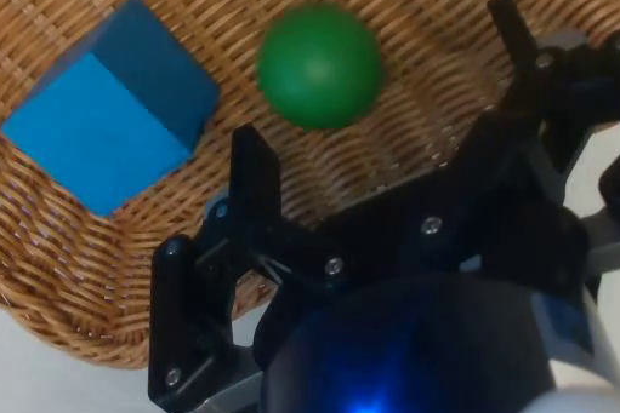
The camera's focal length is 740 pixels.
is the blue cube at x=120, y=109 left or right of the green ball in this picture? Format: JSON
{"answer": "left"}
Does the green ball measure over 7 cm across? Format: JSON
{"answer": false}
